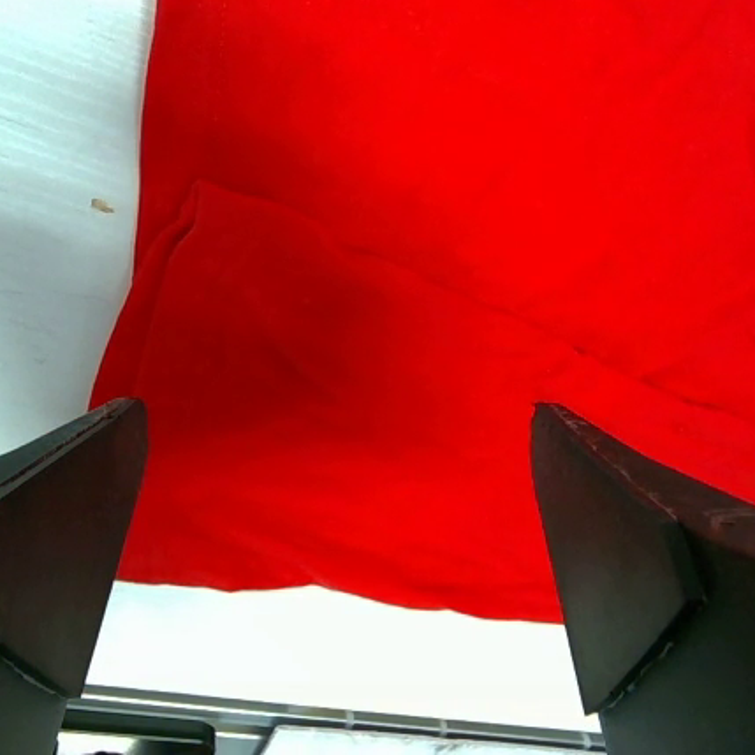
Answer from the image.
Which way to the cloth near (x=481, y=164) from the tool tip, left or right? right
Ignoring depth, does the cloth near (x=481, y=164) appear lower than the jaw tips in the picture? no
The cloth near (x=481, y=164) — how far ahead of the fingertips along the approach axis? 3.5 in
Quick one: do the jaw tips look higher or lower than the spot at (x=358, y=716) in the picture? higher
